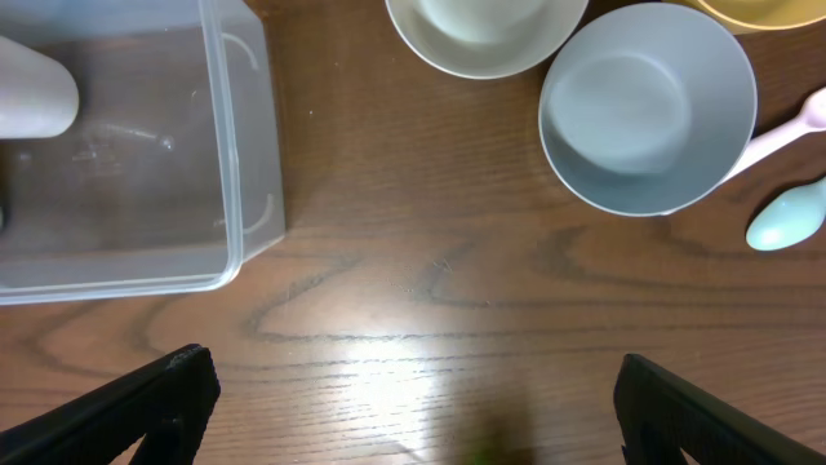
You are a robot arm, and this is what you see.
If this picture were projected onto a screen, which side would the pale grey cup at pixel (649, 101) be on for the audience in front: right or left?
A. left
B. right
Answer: B
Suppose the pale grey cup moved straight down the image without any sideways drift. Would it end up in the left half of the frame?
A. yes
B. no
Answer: B
